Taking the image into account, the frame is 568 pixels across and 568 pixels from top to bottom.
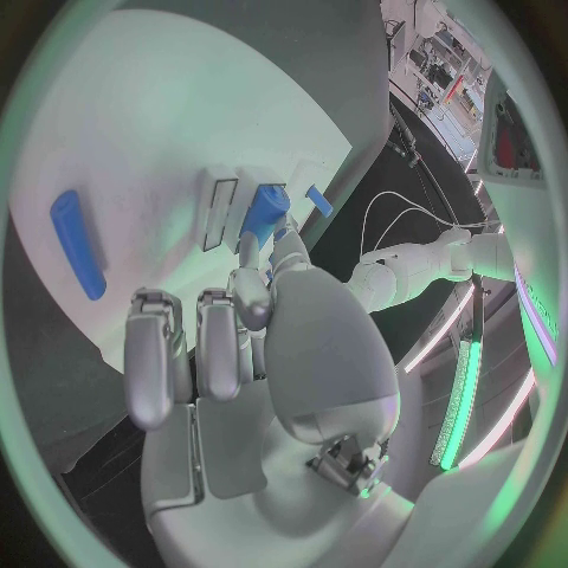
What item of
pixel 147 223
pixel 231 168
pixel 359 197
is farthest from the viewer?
pixel 359 197

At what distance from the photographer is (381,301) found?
0.971 feet

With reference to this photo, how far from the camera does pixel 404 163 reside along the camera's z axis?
0.460 meters

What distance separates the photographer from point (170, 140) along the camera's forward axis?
0.056 metres

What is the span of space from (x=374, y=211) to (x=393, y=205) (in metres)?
0.086

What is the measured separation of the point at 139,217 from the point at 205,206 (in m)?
0.044

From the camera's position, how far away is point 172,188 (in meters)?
0.075

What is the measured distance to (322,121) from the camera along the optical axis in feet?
0.430

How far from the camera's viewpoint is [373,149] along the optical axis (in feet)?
1.168

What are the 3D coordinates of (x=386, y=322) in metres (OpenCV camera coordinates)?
(0.670, 0.193, 0.840)

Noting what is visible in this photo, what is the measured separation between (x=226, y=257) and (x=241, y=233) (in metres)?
0.057

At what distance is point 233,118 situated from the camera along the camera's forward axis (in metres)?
0.073

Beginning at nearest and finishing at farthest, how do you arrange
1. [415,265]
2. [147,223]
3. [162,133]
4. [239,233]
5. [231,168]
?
[162,133]
[147,223]
[231,168]
[239,233]
[415,265]

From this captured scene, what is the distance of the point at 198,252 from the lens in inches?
5.36

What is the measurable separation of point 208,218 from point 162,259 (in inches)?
1.81

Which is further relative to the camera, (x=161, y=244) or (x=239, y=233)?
(x=239, y=233)

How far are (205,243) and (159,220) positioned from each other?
41mm

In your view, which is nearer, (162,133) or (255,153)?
(162,133)

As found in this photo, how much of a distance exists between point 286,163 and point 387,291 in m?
0.291

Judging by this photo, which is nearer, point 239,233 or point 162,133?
point 162,133

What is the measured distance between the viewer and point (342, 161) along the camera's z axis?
0.823 ft

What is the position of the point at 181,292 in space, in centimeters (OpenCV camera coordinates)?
(-10.4, 0.8, 15.4)

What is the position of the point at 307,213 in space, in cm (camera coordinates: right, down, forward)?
(5.7, -10.8, 29.5)
